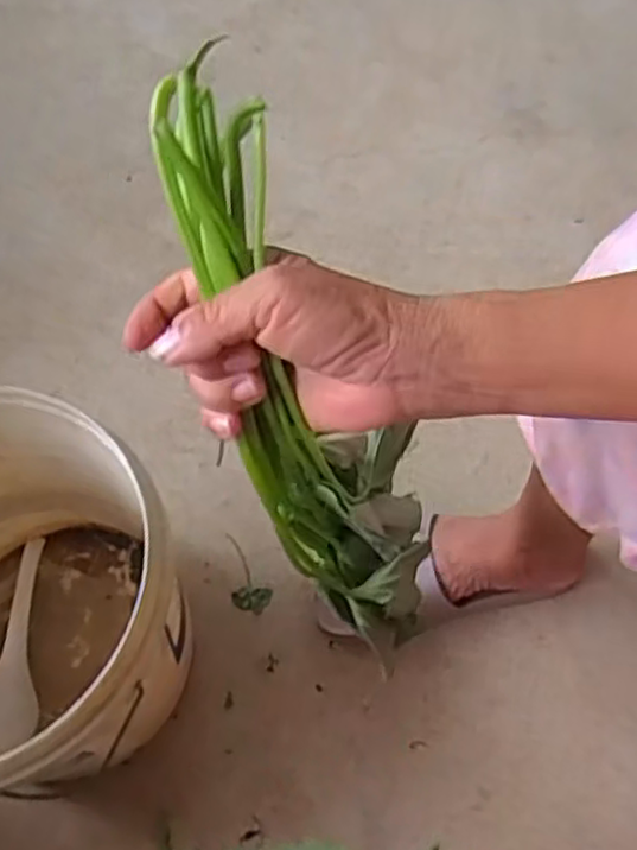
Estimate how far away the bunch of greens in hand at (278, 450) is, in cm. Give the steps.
Edges: (157, 84), (415, 629)
Actual size ≈ 29.1 cm
Size in pixels = √((415 - 157)² + (629 - 84)²) = 603 px
Focal length ≈ 840 px
Depth = focal length · actual size / size in pixels = 840 · 29.1 / 603 = 40.5 cm
